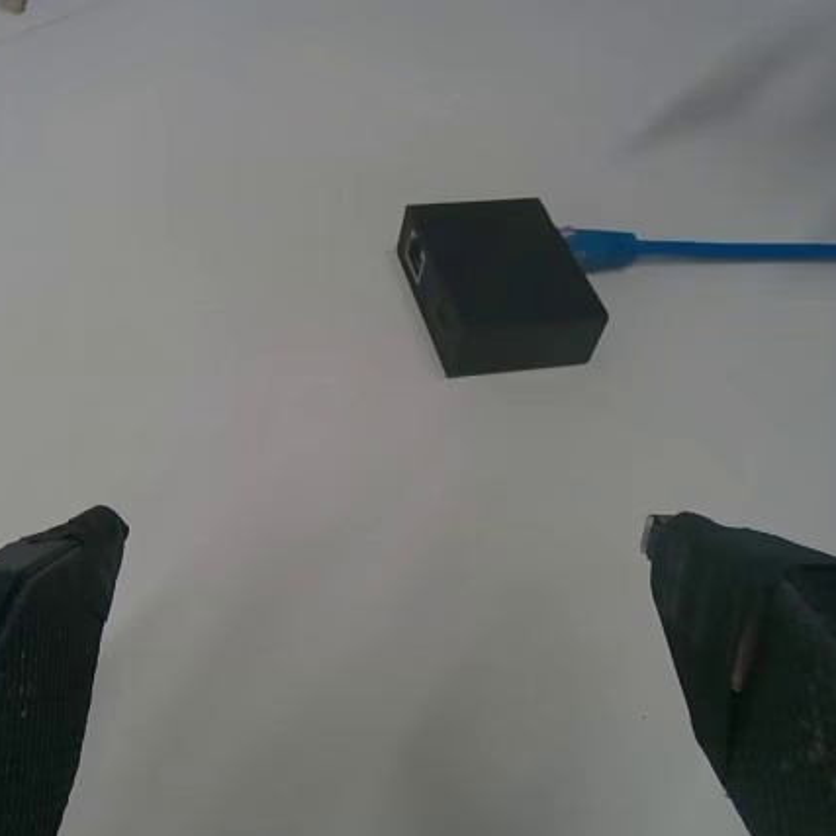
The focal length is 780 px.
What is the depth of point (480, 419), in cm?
21.4
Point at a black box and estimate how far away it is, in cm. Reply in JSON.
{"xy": [508, 302], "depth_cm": 21.3}
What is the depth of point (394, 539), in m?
0.184
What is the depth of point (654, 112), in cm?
31.3
